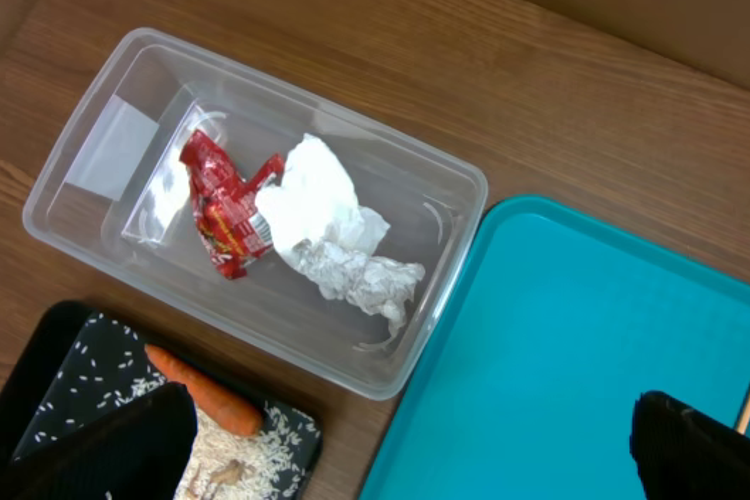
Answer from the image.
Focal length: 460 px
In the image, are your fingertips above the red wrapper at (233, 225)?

No.

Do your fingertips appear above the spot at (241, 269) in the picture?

No.

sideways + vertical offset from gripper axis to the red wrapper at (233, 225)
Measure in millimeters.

Left 163 millimeters, down 91 millimeters.

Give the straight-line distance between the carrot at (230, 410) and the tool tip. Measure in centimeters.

Around 35.9 centimeters.

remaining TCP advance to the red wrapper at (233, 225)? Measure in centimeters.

Around 30.3 centimeters.

